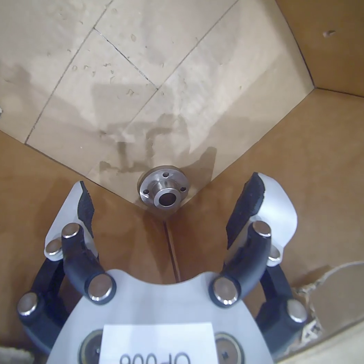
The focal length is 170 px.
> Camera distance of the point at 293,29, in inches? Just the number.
5.6
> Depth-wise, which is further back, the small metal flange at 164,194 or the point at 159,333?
small metal flange at 164,194
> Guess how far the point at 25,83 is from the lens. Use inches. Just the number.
4.6
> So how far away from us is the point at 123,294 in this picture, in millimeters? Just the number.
56
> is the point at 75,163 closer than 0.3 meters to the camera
yes
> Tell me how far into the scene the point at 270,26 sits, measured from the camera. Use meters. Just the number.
0.140
